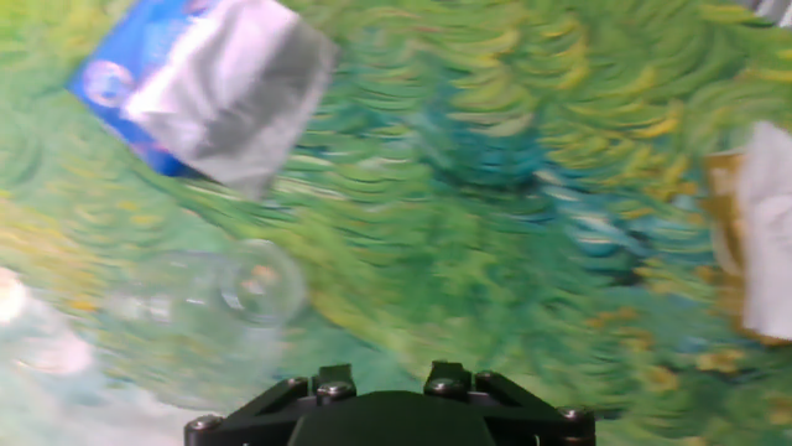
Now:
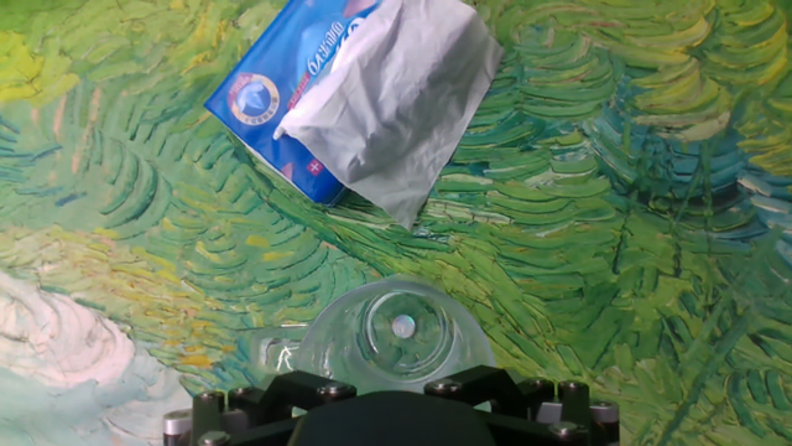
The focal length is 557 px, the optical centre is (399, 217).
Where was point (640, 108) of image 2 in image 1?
[455, 106]
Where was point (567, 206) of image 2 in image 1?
[393, 187]
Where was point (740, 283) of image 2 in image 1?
[534, 258]
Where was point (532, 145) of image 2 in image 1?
[364, 133]
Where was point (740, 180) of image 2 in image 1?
[537, 172]
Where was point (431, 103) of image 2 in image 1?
[269, 93]
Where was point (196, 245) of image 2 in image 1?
[75, 207]
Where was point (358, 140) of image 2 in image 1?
[195, 125]
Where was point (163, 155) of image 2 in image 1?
[45, 126]
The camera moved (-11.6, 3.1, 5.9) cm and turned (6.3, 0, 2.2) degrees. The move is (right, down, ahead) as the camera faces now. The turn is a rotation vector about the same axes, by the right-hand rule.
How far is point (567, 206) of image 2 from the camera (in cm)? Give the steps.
In image 1: (393, 187)
Lens distortion: small
Corrected for the turn = (393, 187) rotated by (-6.3, 0, -2.2) degrees = (393, 249)
Parallax in x = 393 − 567 = -174 px
Pixels from centre = 393 − 399 = -6 px
Depth = (focal length × move right − pixels from centre × move ahead) ÷ parallax = (557 × (-11.6) − (-6) × 5.9) ÷ (-174) = (-6461.2 − (-35.4)) ÷ (-174) = -6425.8 ÷ (-174) = 36.9 cm
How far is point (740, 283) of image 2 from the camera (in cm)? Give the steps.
In image 1: (534, 258)
Lens distortion: small
Corrected for the turn = (534, 258) rotated by (-6.3, 0, -2.2) degrees = (539, 315)
Parallax in x = 539 − 740 = -201 px
Pixels from centre = 539 − 399 = 140 px
Depth = (focal length × move right − pixels from centre × move ahead) ÷ parallax = (557 × (-11.6) − 140 × 5.9) ÷ (-201) = (-6461.2 − 826) ÷ (-201) = -7287.2 ÷ (-201) = 36.3 cm
